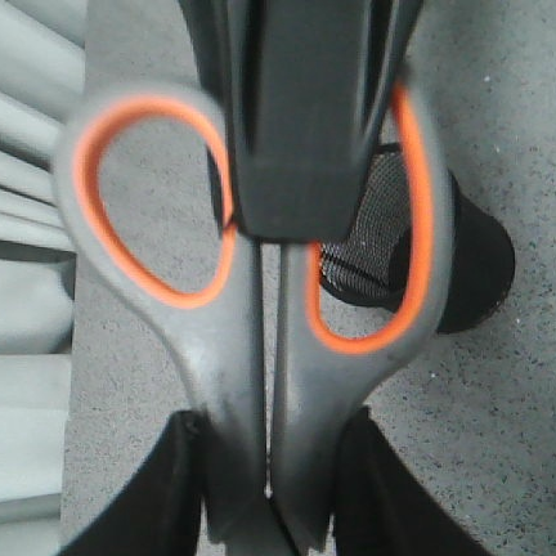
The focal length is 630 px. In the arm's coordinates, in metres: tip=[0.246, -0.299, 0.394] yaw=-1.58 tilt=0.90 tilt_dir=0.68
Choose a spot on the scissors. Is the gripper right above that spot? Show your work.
Scissors: at (249, 346)
Spot straight below the gripper: (272, 463)
Gap right in the picture: about 0.007 m (measured parallel to the ground, though from here the point appears left of the landing spot)
Gap up in the picture: about 0.019 m
Picture right, in the arm's axes = (cos(yaw), sin(yaw)) = (cos(-1.58), sin(-1.58)) = (-0.009, -1.000)
Picture up, in the arm's axes = (-sin(yaw), cos(yaw)) = (1.000, -0.009)
Move = gap right * picture right + gap up * picture up = 0.007 * (-0.009, -1.000) + 0.019 * (1.000, -0.009) = (0.019, -0.007) m
Goal = tip + move = (0.246, -0.299) + (0.019, -0.007) = (0.265, -0.306) m
Length of the move = sqrt(0.019^2 + (-0.007)^2) = 0.02025 m
Lined up (within 0.02 m)? 0.02025 >= 0.02, so no
